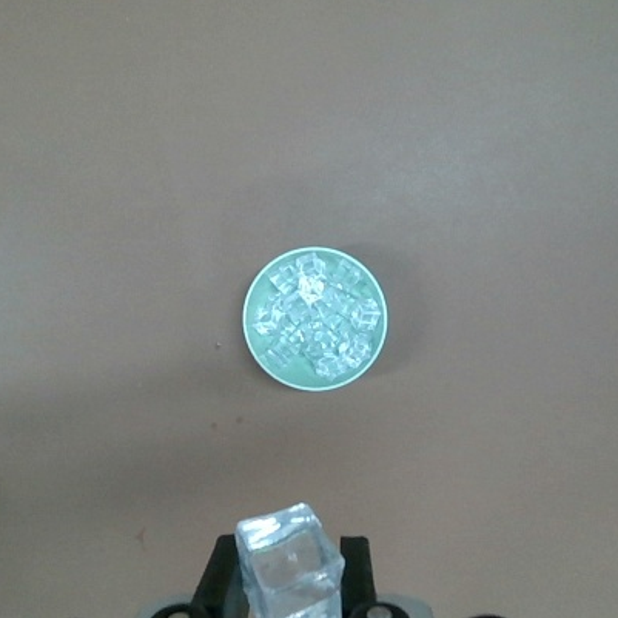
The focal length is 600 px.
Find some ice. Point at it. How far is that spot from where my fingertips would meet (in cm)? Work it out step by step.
Where the fingertips would meet: at (292, 567), depth ≈ 16.4 cm
Ice: at (292, 564), depth ≈ 14.6 cm
Forward = object depth - fingertip depth = 14.6 - 16.4 = -1.8 cm
Right of the fingertips ≈ 0.1 cm
Down from the fingertips ≈ -0.7 cm
Straight-line distance = √(forward² + right² + down²) = √((-1.8)² + 0.1² + (-0.7)²) = 1.9 cm
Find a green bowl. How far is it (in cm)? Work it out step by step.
Position in the image: (299, 375)
Opposite edges: (244, 319), (387, 319)
Size in the image = 387 - 244 = 143 px
Real size ≈ 13.5 cm
Depth = focal length · real size / size in the image = 600 · 13.5 / 143 = 56.6 cm
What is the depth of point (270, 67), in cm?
56.9
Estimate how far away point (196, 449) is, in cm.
63.3
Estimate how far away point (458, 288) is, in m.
0.601
